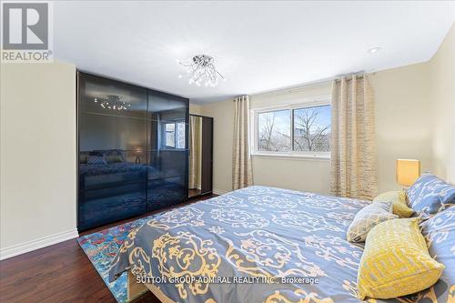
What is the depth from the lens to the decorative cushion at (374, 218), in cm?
124.9
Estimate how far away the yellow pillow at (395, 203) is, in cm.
151.8
